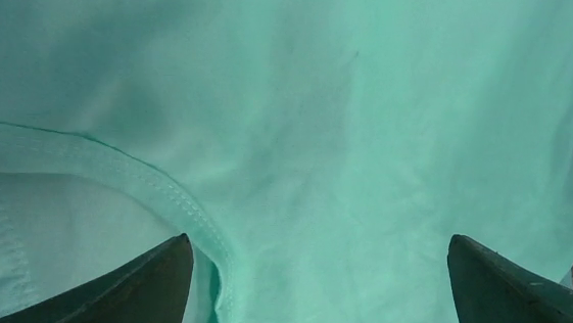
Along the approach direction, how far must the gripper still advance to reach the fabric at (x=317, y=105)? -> 8.6 cm
